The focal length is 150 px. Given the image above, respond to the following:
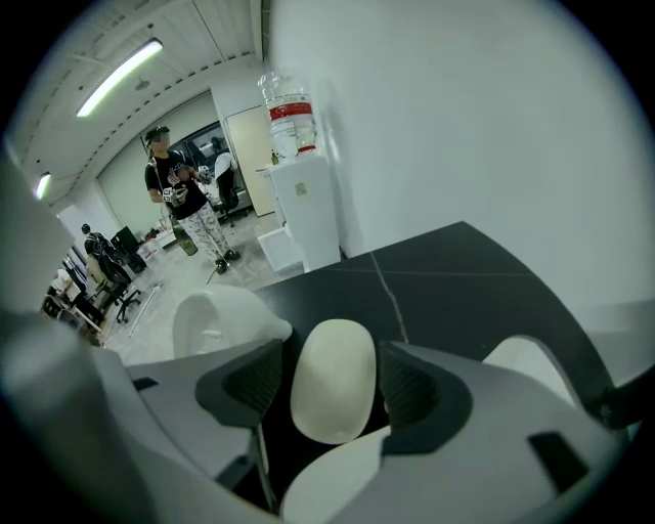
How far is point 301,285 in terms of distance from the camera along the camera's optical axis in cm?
18.9

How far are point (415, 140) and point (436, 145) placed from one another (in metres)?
0.06

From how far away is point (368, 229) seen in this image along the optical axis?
66.8 centimetres

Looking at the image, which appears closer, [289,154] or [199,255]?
[289,154]

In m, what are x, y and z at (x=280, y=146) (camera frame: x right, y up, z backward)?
(-0.242, 0.590, -0.647)

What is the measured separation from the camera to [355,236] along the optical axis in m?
0.86

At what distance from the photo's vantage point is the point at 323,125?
0.68 m

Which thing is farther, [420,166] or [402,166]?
[402,166]

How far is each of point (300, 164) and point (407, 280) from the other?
0.72 metres

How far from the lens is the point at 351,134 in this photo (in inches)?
19.17

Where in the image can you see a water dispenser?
[302,201]

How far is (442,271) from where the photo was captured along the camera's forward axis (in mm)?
167

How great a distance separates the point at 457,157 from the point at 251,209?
3.28 meters

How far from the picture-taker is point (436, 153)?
9.17 inches

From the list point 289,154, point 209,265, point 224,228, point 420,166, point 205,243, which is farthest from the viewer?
point 224,228

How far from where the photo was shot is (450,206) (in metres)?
0.26

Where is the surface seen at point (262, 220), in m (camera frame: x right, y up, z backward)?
(-1.065, 0.705, -2.310)

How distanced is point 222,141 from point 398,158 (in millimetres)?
3425

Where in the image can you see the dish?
(334, 383)
